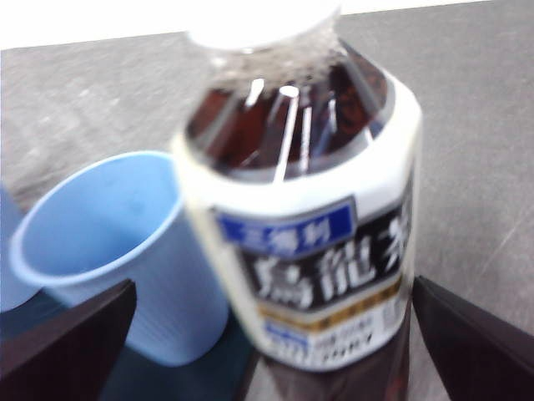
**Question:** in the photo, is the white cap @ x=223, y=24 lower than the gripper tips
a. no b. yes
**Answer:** a

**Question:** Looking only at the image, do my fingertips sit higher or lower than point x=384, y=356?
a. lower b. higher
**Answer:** b

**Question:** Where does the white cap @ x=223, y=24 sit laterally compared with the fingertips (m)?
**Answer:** 0.013 metres to the left.

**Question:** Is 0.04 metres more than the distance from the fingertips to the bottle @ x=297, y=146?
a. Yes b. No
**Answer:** b

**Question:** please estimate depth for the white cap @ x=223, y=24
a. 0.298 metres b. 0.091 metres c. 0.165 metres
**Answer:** b

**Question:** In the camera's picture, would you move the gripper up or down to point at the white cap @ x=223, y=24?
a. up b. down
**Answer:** a

